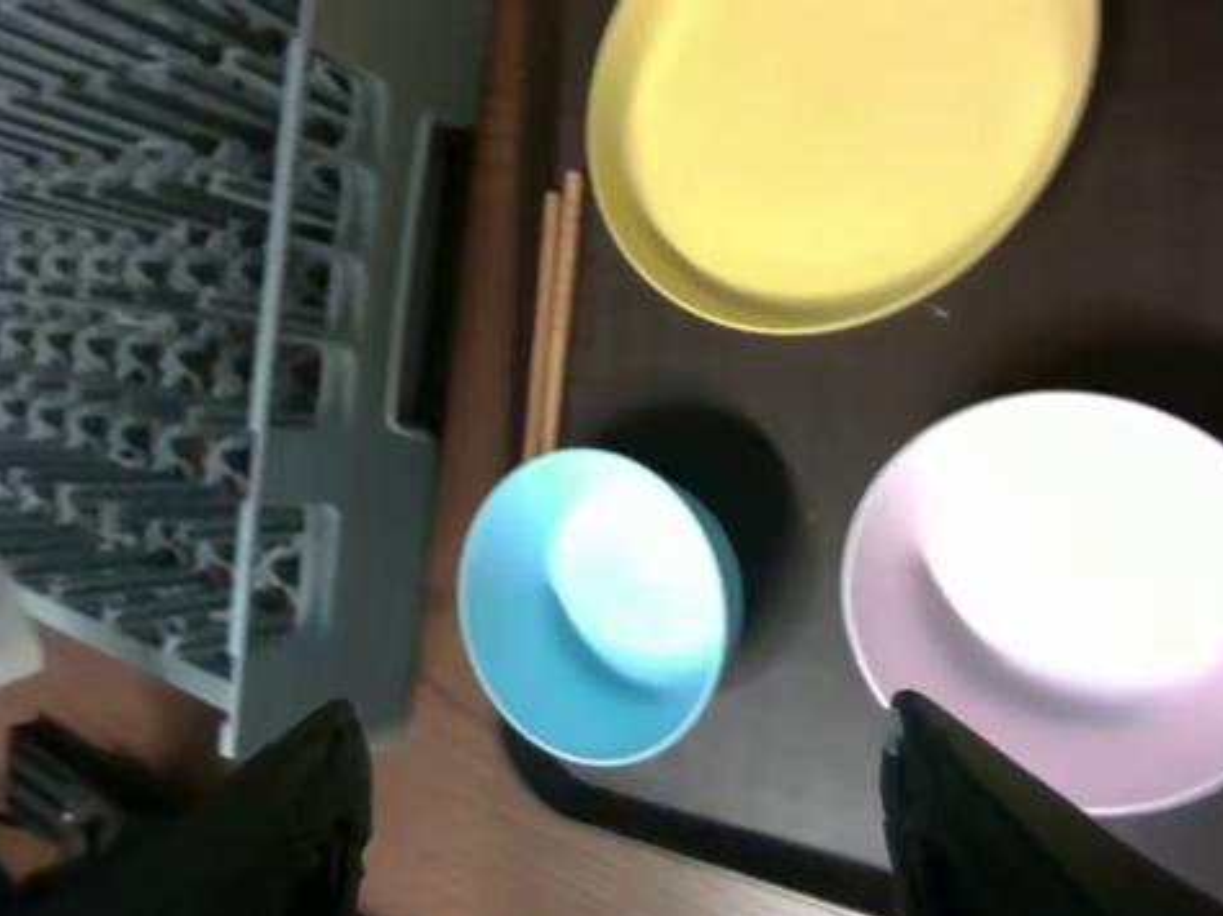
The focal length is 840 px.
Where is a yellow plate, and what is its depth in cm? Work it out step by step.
Location: (832, 132)
Edge pixels: (592, 167), (1056, 167)
Span in the image = 1056 - 592 = 464 px
Physical span ≈ 17.4 cm
Distance from the camera = focal length · physical span / span in the image = 840 · 17.4 / 464 = 31.5 cm
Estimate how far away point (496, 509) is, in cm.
34.3
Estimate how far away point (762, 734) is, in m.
0.328
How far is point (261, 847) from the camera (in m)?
0.070
